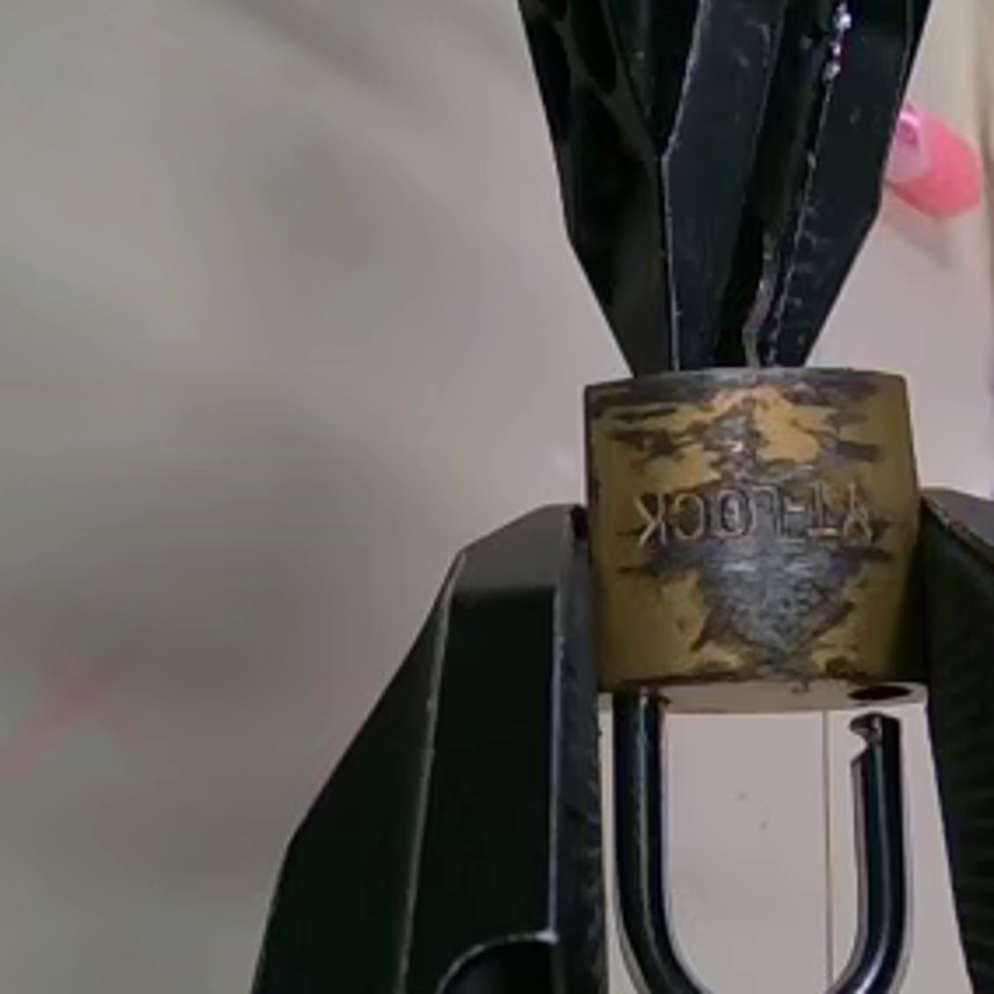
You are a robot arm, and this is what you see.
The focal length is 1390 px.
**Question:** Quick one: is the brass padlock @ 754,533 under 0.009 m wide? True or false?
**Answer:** False

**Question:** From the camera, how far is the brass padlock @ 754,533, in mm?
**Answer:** 92 mm, roughly.

